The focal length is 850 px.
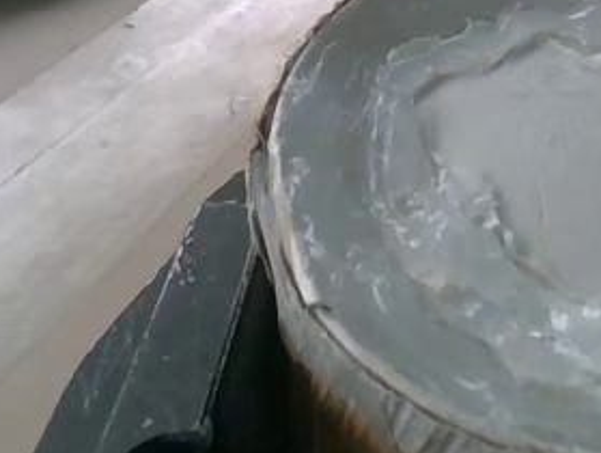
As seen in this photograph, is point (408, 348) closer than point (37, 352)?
Yes

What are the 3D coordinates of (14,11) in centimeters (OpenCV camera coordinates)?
(-8.1, -6.1, 25.2)

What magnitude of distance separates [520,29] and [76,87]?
169 mm

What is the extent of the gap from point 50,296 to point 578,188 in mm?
137

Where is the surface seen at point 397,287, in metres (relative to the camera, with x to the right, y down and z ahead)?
(0.007, 0.005, 0.064)

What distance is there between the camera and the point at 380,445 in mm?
62

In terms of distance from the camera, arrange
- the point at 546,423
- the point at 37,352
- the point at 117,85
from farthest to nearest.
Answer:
the point at 117,85, the point at 37,352, the point at 546,423

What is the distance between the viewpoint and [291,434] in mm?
74

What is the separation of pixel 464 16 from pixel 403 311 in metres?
0.03

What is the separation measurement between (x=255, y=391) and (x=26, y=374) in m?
0.12

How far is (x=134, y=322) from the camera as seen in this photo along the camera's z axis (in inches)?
2.81

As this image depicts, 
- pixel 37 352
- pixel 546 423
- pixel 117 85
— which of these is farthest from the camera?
pixel 117 85

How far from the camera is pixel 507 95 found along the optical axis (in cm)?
7.3

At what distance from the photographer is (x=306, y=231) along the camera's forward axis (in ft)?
0.21

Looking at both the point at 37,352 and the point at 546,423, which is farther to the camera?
the point at 37,352

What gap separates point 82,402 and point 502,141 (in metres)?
0.04

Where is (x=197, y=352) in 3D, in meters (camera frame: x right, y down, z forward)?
(-0.007, 0.009, 0.066)

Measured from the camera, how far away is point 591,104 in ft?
0.24

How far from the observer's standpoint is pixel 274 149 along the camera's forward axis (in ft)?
0.23

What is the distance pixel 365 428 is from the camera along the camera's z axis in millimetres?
63

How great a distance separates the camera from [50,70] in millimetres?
232

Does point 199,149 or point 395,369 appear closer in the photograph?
point 395,369
